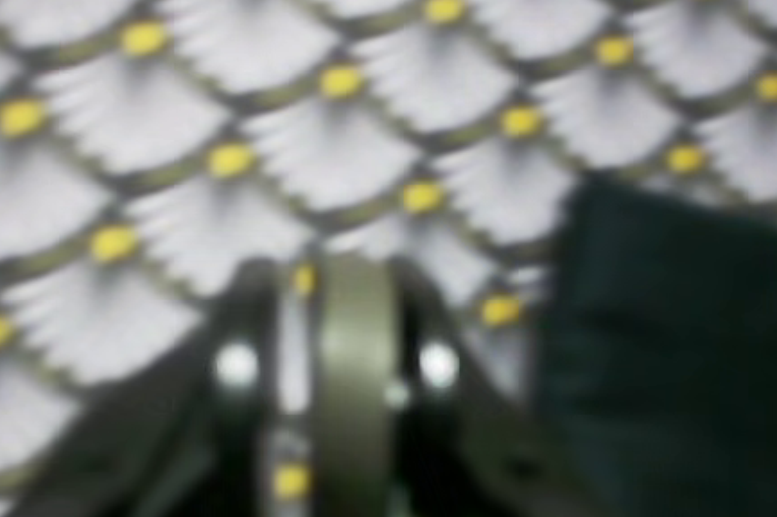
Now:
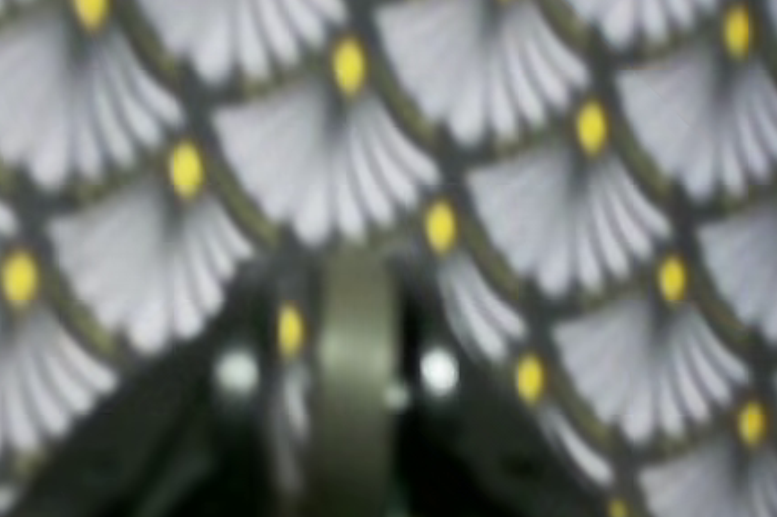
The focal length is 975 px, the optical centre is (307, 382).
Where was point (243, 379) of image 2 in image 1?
on the gripper
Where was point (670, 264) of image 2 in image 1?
out of view
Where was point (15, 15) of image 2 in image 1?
out of view
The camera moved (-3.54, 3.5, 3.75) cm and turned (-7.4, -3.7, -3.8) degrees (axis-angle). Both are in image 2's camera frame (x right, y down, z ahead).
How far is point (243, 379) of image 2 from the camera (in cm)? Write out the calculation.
Same point in image 1: it moves with the camera, so can't triangulate
Estimated depth ≈ 9.9 cm
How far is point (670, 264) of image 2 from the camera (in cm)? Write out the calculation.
Same point in image 1: out of view, so can't triangulate
Estimated depth ≈ 15.1 cm
